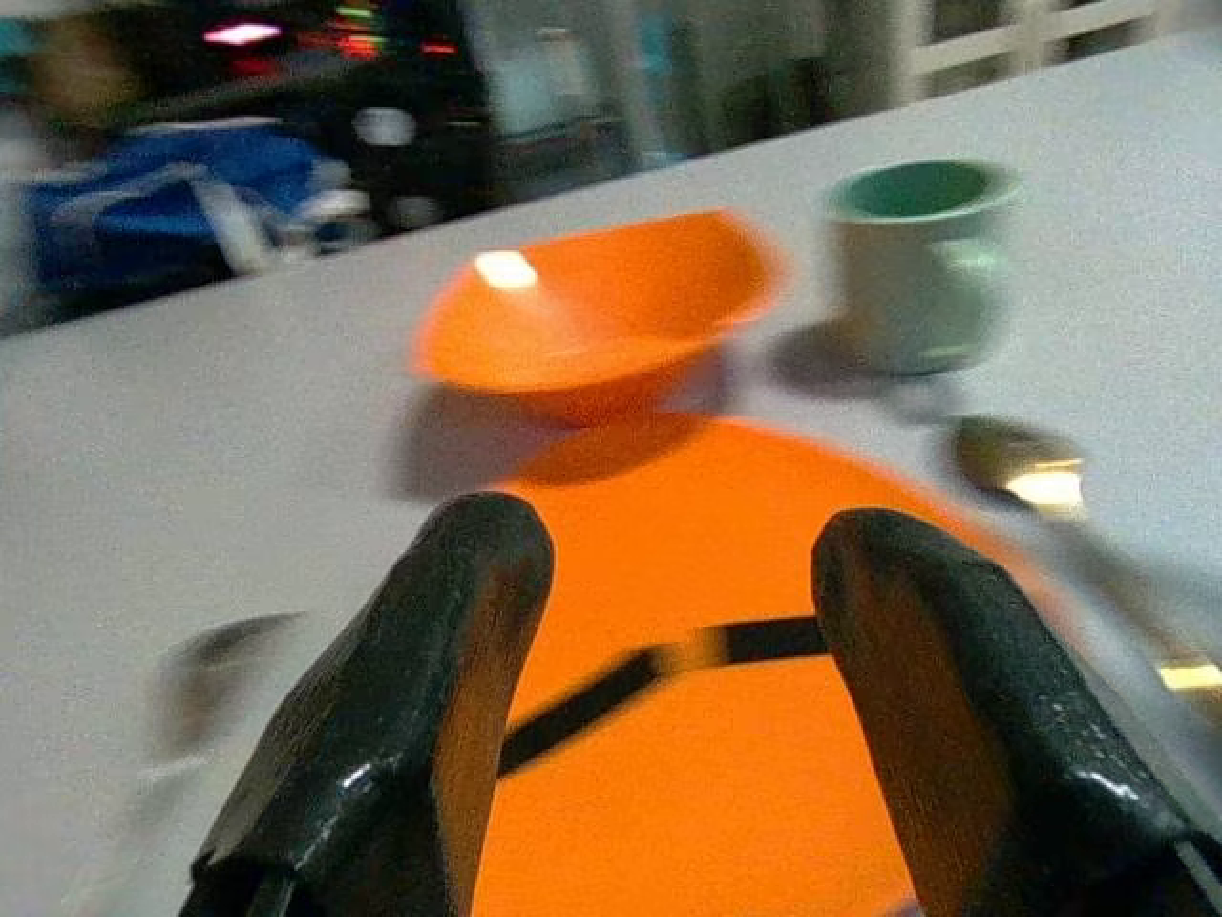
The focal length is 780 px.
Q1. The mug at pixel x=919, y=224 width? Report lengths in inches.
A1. 2.7 in

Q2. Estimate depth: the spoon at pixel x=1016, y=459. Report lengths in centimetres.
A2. 30.9 cm

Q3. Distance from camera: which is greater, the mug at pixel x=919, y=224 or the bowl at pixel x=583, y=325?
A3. the bowl

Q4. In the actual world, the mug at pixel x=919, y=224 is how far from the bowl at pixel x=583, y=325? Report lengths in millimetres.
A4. 202 mm

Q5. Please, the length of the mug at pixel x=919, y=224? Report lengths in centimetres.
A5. 10.3 cm

